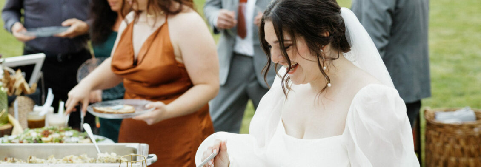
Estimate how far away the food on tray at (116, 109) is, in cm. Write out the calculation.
Endpoints: (92, 109), (135, 109)
Actual size ≈ 20.4 cm
Apparent size = 135 - 92 = 43 px
Focal length ≈ 530 px
Depth = focal length · actual size / apparent size = 530 · 20.4 / 43 = 251.4 cm
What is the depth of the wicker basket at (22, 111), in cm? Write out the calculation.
Endpoints: (31, 98), (22, 128)
Actual size ≈ 16.9 cm
Apparent size = √((31 - 22)² + (128 - 98)²) = 31 px
Depth = focal length · actual size / apparent size = 530 · 16.9 / 31 = 288.9 cm
